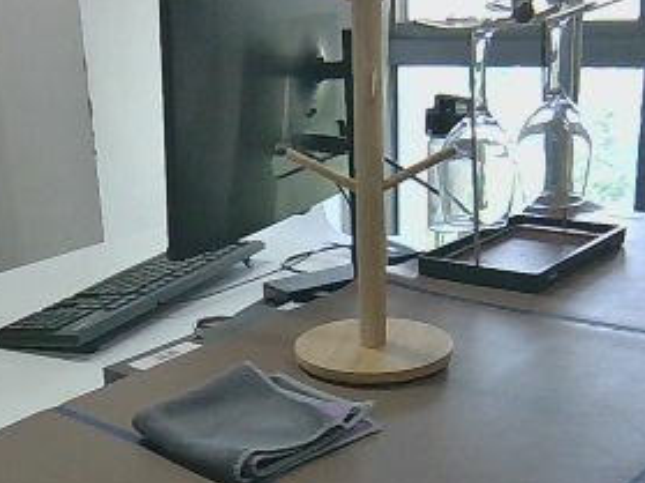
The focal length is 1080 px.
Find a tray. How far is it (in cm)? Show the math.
Location: (525, 253)
Edge pixels: (424, 253), (609, 253)
Apparent span = 609 − 424 = 185 px
Physical span ≈ 19.2 cm
Distance = focal length × physical span ÷ apparent span = 1080 × 19.2 ÷ 185 = 112.1 cm
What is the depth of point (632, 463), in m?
0.684
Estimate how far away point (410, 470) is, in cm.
69.5
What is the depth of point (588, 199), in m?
1.240
